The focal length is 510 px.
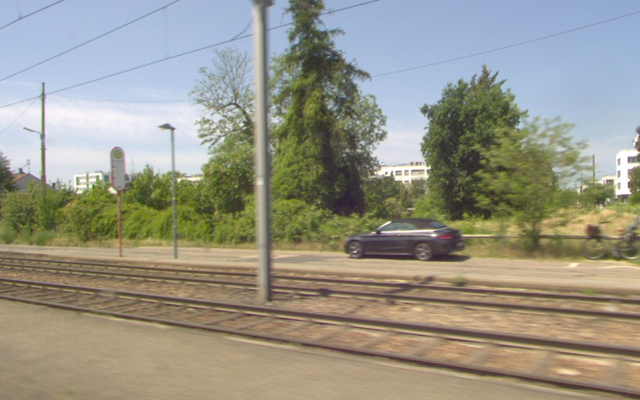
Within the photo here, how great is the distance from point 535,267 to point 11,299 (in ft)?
42.9

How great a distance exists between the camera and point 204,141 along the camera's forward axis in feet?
131

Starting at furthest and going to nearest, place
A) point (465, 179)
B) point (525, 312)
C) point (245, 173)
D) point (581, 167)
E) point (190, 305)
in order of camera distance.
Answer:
point (465, 179) → point (245, 173) → point (581, 167) → point (190, 305) → point (525, 312)

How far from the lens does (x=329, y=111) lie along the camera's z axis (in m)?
36.5

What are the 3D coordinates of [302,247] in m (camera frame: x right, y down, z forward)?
(-0.77, 2.05, 22.92)

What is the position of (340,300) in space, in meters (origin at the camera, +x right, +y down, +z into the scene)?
(0.40, 1.82, 9.56)

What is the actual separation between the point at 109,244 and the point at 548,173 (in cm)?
2472

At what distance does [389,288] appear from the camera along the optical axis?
1094 centimetres

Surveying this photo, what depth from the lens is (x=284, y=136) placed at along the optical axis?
35.8 m

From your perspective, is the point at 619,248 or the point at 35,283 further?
the point at 619,248

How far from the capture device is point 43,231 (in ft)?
117

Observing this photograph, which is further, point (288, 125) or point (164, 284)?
point (288, 125)

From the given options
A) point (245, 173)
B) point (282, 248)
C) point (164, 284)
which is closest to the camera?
point (164, 284)

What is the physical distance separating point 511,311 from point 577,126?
11844 millimetres

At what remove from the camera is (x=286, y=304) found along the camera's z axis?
9.41 meters

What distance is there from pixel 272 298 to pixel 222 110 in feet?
108

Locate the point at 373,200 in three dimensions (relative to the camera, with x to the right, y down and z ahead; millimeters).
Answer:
(4447, 55, 41635)

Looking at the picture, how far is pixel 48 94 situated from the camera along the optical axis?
41261mm

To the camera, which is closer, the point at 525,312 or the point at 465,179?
the point at 525,312

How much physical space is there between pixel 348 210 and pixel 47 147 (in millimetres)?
23869

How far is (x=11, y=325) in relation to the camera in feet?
23.4

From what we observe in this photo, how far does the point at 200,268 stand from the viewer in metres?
15.3

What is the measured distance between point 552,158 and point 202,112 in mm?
28338
